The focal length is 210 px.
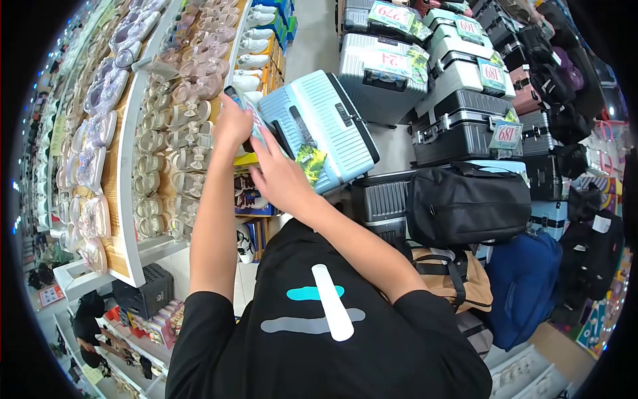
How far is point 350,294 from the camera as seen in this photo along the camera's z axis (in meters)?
0.319

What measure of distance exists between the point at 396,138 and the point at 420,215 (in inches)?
34.46

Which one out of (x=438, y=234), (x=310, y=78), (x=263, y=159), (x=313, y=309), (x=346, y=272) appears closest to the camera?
(x=313, y=309)

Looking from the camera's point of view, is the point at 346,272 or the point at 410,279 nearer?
the point at 410,279

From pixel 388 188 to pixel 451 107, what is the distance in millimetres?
503

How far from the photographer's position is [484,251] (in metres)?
0.689

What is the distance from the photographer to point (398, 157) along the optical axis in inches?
52.15

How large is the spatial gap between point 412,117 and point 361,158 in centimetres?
85.0

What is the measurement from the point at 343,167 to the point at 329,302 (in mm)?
478

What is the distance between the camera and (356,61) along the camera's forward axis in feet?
2.285

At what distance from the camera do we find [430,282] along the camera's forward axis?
58.3 cm

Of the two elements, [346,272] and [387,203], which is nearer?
[346,272]

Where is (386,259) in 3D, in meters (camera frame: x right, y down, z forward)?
(0.100, 0.098, 0.322)

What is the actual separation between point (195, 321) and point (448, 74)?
3.994 feet

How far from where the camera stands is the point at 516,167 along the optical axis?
0.627 metres

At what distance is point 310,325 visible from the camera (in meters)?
0.243

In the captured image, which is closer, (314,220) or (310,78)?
(314,220)

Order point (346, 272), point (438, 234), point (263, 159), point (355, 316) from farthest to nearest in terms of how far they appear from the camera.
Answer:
point (438, 234) > point (346, 272) > point (263, 159) > point (355, 316)

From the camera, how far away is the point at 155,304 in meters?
1.110

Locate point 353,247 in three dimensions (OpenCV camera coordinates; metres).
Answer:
(0.043, 0.076, 0.328)

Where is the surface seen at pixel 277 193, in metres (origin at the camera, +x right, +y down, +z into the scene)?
(-0.081, -0.012, 0.329)

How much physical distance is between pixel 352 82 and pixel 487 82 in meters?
0.661

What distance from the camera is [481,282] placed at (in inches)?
19.73
